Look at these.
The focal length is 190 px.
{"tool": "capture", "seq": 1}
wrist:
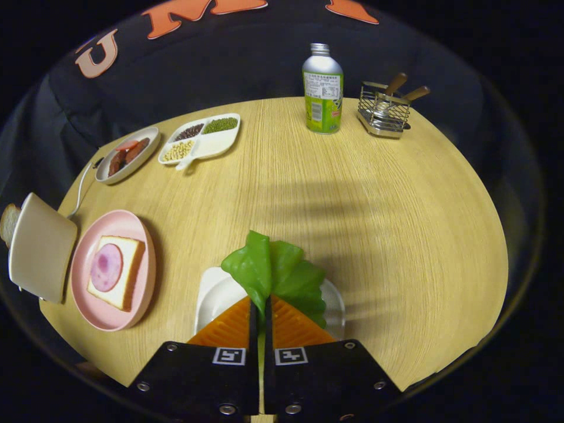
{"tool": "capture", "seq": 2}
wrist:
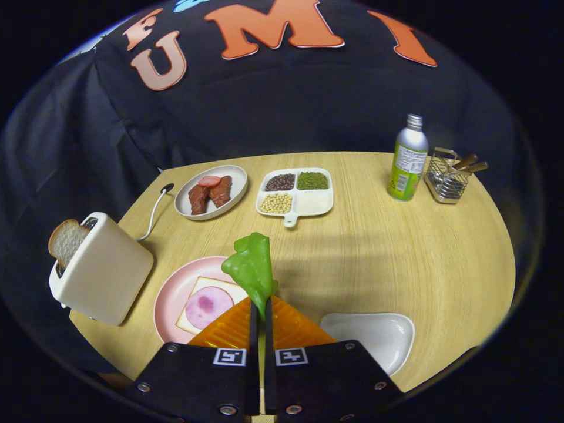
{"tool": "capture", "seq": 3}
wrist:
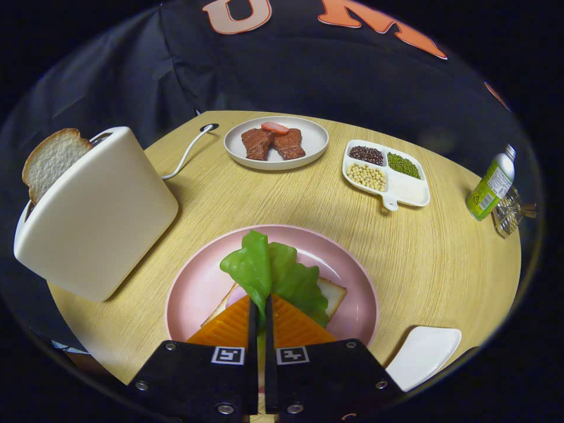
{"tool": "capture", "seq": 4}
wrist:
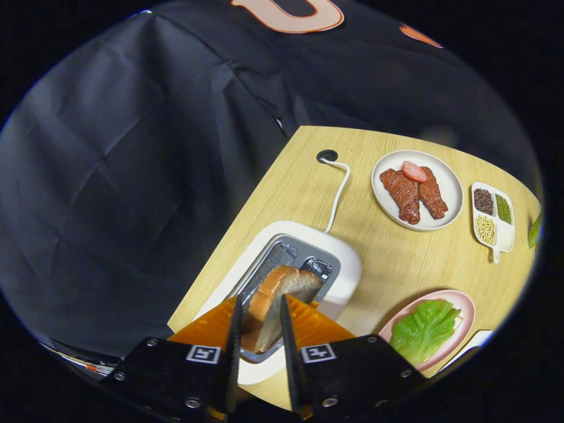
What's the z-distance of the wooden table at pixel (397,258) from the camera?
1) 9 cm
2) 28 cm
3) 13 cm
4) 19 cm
2
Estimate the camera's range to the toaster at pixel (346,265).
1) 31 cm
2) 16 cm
2
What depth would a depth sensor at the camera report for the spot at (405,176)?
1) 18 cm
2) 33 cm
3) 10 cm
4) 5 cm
2
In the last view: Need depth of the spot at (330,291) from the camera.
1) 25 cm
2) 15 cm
2
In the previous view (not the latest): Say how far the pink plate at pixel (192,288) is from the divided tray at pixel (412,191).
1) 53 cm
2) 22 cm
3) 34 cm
3
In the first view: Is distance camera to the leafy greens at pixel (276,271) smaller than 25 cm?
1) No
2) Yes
2
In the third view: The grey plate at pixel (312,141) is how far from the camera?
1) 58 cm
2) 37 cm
2
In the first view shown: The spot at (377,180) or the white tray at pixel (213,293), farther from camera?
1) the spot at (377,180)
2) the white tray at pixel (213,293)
1
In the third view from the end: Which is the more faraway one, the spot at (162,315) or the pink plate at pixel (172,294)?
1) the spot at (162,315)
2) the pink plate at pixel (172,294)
2
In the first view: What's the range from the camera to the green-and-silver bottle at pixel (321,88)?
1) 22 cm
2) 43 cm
1
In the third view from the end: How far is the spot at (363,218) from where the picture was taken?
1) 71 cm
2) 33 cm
2
